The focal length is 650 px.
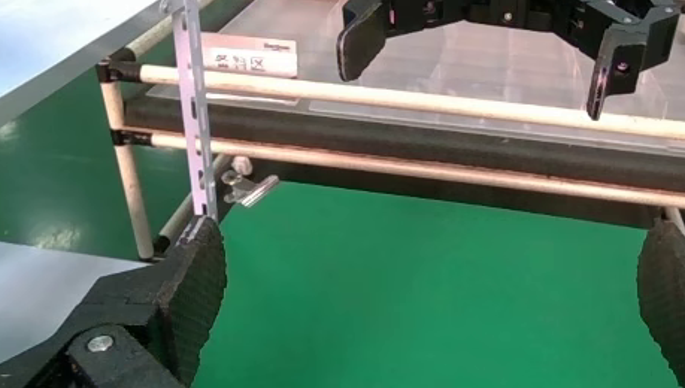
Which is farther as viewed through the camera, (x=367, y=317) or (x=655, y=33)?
(x=367, y=317)

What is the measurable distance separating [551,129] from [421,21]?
854 millimetres

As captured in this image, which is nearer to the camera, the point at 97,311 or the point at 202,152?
the point at 97,311

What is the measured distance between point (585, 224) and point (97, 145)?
2484mm

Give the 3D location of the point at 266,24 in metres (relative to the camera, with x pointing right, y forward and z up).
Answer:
(-0.181, 1.607, 0.412)

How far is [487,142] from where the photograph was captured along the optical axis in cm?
113.3

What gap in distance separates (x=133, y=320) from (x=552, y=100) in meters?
1.259

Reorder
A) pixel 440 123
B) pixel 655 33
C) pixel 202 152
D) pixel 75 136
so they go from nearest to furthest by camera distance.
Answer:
pixel 655 33 → pixel 202 152 → pixel 440 123 → pixel 75 136

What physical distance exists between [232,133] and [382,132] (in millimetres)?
323

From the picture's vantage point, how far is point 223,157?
4.609 ft

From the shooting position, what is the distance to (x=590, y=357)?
65.1cm

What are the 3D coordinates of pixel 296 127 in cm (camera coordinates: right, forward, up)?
(-8.7, 127.9, 12.9)

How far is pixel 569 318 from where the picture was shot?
0.702 meters

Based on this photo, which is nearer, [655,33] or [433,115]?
[655,33]

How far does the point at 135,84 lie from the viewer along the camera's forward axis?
1.466 meters

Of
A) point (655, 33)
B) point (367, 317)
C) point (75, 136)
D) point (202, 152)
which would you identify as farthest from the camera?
point (75, 136)

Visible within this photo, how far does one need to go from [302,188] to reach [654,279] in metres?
0.784

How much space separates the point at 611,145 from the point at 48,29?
87.3 cm

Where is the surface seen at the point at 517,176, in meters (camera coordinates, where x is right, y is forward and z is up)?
(0.305, 1.111, 0.030)

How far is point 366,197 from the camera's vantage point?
90.2 cm

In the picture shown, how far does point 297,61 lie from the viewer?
1.393 metres

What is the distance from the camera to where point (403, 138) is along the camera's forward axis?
46.95 inches

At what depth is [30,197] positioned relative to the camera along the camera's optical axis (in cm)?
257.3
